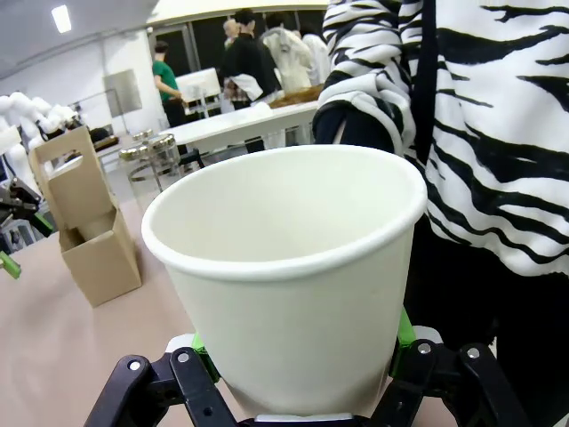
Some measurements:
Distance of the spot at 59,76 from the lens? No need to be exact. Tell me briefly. Depth: 4.52 m.
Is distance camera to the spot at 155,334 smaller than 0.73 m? Yes
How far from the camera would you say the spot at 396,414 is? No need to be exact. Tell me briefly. 0.08 m, roughly.
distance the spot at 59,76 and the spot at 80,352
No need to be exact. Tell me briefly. Estimated: 6.41 m.
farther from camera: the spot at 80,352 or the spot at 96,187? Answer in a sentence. The more distant is the spot at 96,187.
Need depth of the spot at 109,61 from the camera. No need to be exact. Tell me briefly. Estimated at 5.00 m.
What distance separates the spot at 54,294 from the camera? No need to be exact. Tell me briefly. 0.43 m from the camera.
